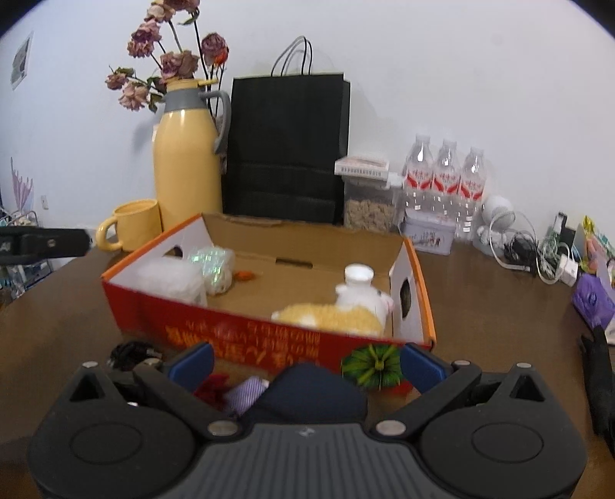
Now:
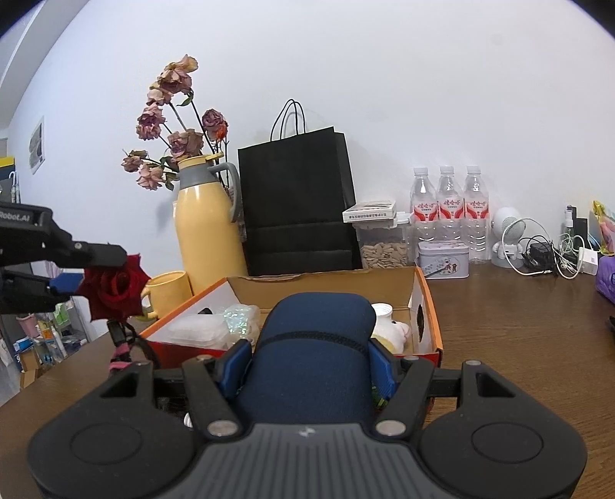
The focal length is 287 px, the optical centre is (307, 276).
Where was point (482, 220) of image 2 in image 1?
[473, 201]
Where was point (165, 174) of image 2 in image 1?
[151, 95]
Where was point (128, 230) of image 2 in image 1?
[101, 151]
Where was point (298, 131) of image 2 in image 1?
[303, 71]
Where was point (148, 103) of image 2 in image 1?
[146, 19]
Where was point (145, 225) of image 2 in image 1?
[120, 147]
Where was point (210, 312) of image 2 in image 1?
[181, 252]
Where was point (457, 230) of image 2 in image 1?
[446, 205]
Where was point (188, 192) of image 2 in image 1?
[172, 116]
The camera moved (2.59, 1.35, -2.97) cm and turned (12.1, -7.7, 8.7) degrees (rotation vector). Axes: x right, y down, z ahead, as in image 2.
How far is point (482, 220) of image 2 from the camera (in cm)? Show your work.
In image 1: (473, 201)
Lens distortion: too large to triangulate
Depth by eye ≈ 53.3 cm
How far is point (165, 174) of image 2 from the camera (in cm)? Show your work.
In image 1: (151, 95)
Lens distortion: too large to triangulate
Depth by eye ≈ 63.2 cm
